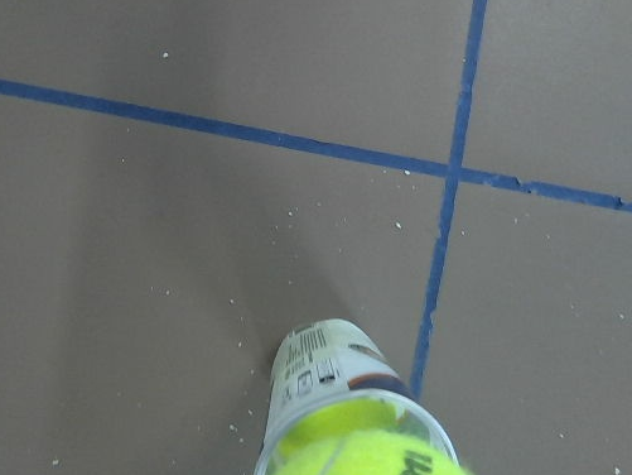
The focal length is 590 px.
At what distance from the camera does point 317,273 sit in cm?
41.8

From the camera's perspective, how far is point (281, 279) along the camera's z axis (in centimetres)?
41.8

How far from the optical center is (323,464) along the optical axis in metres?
0.140

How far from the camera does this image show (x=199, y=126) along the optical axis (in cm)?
41.4

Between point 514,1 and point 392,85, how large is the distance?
4.20 inches

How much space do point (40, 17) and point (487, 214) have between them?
1.122 ft

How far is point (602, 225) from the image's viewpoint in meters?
0.425

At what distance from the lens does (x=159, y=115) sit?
413 mm

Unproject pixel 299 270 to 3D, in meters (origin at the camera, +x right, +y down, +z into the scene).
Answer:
(-0.012, 0.024, 0.418)

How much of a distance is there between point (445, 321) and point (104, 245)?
249 mm

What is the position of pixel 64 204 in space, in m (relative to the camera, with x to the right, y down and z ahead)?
(-0.174, -0.023, 0.412)

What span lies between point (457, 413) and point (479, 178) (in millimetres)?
172

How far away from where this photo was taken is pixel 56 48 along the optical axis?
1.347 ft

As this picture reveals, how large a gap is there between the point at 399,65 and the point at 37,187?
0.878ft

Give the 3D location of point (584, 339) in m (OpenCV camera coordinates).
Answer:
(0.198, 0.075, 0.426)

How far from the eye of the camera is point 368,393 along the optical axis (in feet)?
0.690

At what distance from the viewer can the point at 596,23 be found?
42.3 centimetres

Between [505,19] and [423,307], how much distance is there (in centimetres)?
21.5
